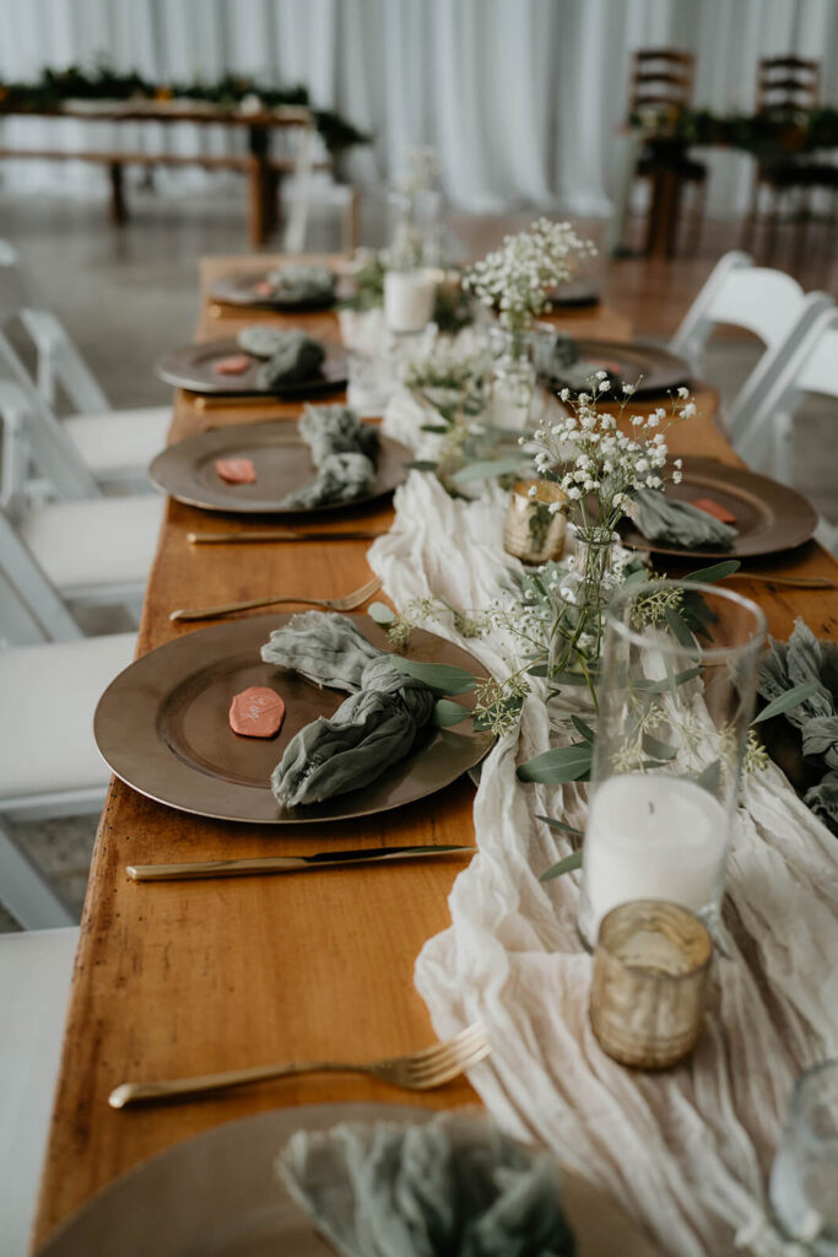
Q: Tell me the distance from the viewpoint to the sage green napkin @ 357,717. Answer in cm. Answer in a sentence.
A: The sage green napkin @ 357,717 lies at roughly 130.1 cm from the camera.
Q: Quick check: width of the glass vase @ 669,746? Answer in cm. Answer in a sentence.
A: The real width of the glass vase @ 669,746 is roughly 9.0 cm.
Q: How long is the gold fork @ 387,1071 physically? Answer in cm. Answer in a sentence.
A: The estimated length of the gold fork @ 387,1071 is 22.9 cm.
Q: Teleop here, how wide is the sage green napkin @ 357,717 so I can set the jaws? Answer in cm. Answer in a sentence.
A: The true width of the sage green napkin @ 357,717 is 12.7 cm.
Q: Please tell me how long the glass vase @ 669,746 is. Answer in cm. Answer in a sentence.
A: The estimate for the length of the glass vase @ 669,746 is 23.4 cm.
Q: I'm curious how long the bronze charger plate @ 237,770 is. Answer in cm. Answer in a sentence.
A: The object referred to as the bronze charger plate @ 237,770 is roughly 30.0 cm long.
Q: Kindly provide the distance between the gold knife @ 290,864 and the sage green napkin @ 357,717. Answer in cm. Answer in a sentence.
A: The sage green napkin @ 357,717 lies at a distance from the gold knife @ 290,864 of about 12.8 cm.
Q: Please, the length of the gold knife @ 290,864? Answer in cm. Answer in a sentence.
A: The estimated length of the gold knife @ 290,864 is 23.9 cm.
